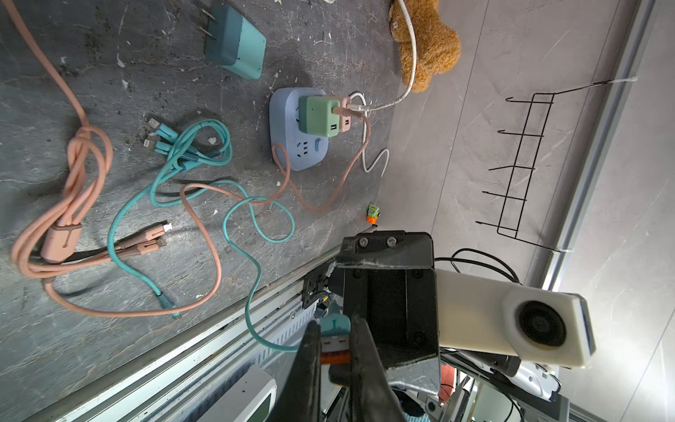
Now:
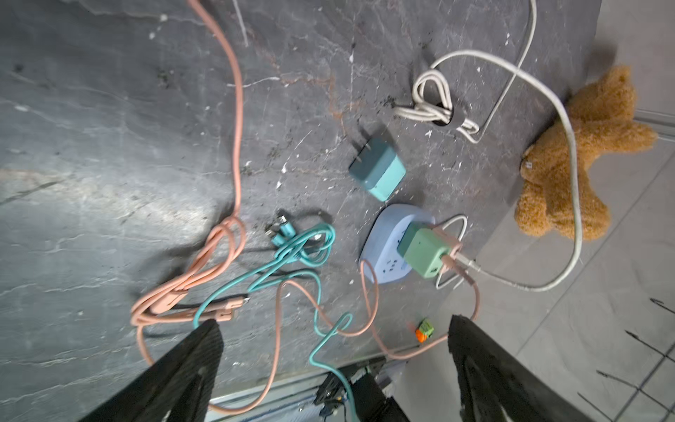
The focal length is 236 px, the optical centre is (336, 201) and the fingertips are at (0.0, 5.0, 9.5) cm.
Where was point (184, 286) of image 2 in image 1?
[69, 218]
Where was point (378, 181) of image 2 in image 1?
[238, 51]
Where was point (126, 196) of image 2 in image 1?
out of view
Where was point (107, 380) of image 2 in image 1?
[48, 357]
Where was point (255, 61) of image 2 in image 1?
out of view
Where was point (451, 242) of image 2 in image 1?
[339, 98]
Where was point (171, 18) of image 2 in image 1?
out of view
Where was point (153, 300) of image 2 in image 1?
[34, 239]
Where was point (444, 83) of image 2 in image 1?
out of view
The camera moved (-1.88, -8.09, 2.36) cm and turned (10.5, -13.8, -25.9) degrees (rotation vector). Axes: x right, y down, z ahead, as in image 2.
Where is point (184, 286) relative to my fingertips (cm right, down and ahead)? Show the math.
Match in image 1: (69, 218)
Lens distortion: small
Without the rotation = (69, 218) rotated by (-10.5, 13.8, 25.9) degrees = (179, 169)
Parallax in y = 169 - 286 = -117 px
Pixels from centre = 169 - 201 = -32 px
Depth = (focal length * move down - pixels from centre * move ahead) / parallax = (236 * (-8.09) - (-32) * 2.36) / (-117) = (-1909.24 - (-75.52)) / (-117) = -1833.72 / (-117) = 15.7 cm
Right of the camera ≈ -10.2 cm
Down from the camera ≈ 5.2 cm
From the fingertips = (right, down, depth) - fingertips = (-10.2, 5.2, 15.7) - (0.0, 5.0, 9.5) = (-10.2, 0.2, 6.2) cm
Would closing now pinch that exact spot? no
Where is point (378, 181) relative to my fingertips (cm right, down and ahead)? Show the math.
Match in image 1: (238, 51)
Lens distortion: small, but non-square pixels can throw off triangulation
Depth by eye ≈ 21.4 cm
Right of the camera = (x - centre x) * depth / focal length = (378 - 336) * 21.4 / 236 = 3.8 cm
Down from the camera = (y - centre y) * depth / focal length = (181 - 201) * 21.4 / 236 = -1.8 cm
From the fingertips = (right, down, depth) - fingertips = (3.8, -1.8, 21.4) - (0.0, 5.0, 9.5) = (3.8, -6.8, 11.9) cm
Would closing now pinch that exact spot? no
